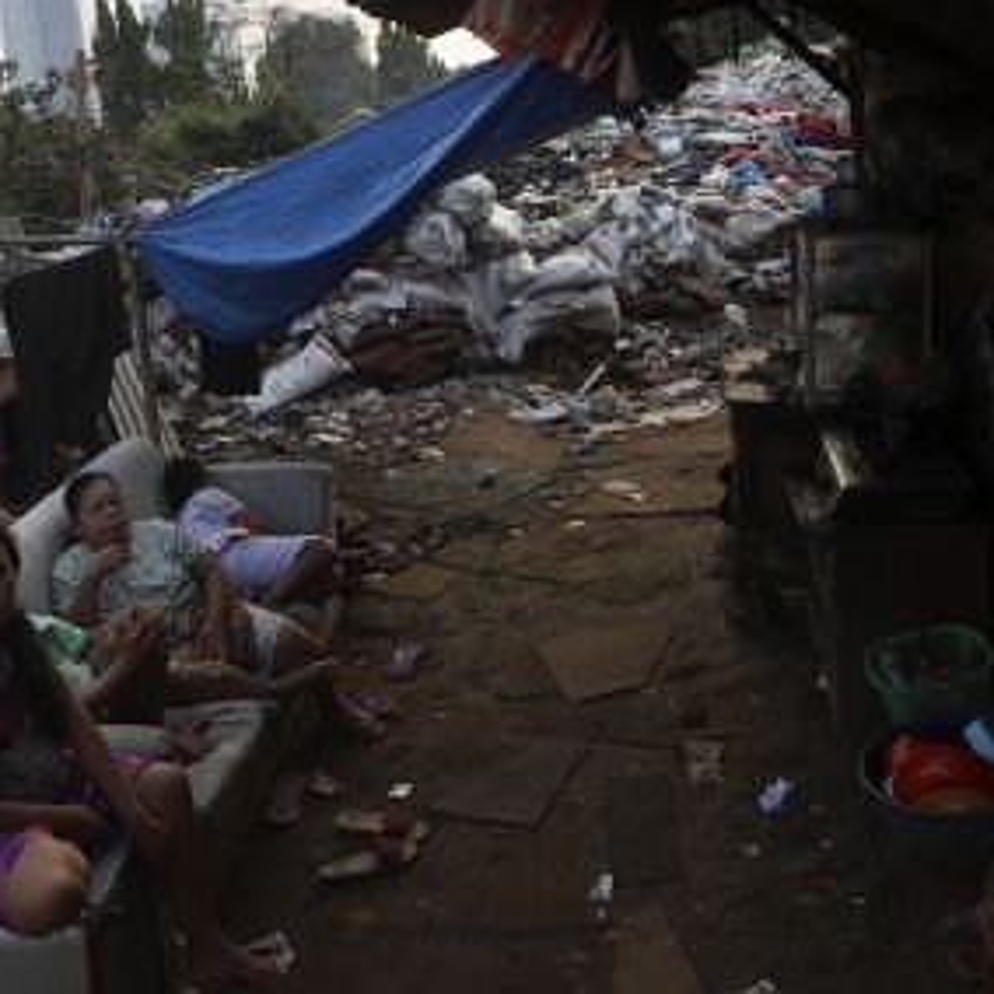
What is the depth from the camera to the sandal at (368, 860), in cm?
430.1
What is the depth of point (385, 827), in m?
4.496
